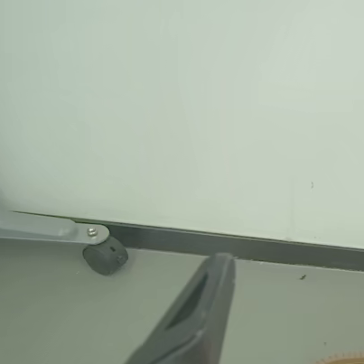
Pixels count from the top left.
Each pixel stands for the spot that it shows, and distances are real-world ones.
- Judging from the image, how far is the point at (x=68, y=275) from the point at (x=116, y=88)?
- ~30.7 cm.
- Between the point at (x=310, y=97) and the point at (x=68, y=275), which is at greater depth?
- The point at (x=68, y=275).
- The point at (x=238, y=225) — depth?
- ~73.9 cm.
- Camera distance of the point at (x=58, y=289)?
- ~73.6 cm.
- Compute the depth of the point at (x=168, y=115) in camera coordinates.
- ~66.5 cm.
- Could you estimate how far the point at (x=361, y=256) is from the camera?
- ~71.0 cm.
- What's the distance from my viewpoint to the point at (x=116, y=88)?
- ~66.3 cm.
